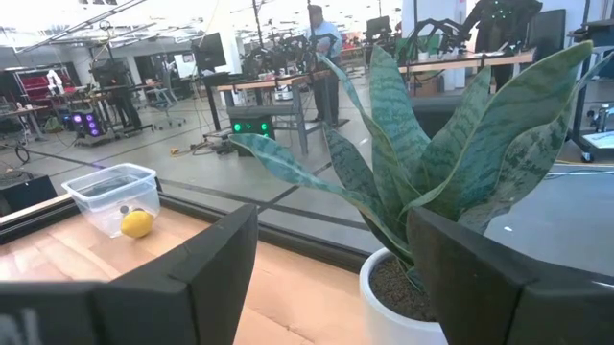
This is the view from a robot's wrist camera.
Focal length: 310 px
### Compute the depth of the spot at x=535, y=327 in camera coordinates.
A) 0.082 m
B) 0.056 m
B

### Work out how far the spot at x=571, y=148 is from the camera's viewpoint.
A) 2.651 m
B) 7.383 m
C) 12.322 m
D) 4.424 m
A

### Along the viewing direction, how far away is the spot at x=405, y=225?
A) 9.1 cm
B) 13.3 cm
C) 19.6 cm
C

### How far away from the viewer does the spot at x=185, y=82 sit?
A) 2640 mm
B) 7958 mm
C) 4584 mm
C

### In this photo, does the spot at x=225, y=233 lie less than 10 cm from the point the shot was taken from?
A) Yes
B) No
A

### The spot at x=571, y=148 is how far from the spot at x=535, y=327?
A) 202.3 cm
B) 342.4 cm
B

